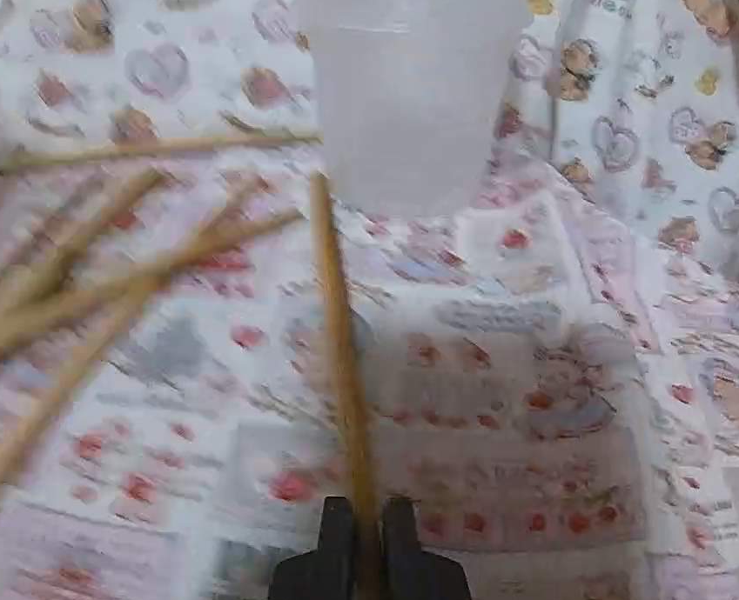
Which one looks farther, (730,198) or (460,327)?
(730,198)

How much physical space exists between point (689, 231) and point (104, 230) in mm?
355

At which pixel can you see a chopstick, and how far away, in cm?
[345, 347], 17.4 cm

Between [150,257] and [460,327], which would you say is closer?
[460,327]

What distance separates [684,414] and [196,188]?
0.24 m

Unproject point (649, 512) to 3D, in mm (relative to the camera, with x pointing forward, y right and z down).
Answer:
(119, 75, 54)

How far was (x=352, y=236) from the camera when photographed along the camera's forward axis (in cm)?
22.5

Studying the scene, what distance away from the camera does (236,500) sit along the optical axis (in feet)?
0.43

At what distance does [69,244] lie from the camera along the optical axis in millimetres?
218

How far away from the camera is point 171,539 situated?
0.401 feet

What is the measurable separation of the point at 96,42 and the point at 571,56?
0.852 feet

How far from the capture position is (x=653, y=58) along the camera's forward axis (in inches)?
9.16

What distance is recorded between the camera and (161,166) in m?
0.28

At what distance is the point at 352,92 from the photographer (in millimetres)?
197

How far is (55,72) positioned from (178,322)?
7.96 inches

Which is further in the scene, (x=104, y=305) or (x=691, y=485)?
(x=104, y=305)

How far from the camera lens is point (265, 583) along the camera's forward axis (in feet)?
0.38

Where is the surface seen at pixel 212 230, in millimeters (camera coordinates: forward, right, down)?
(228, -68, -32)
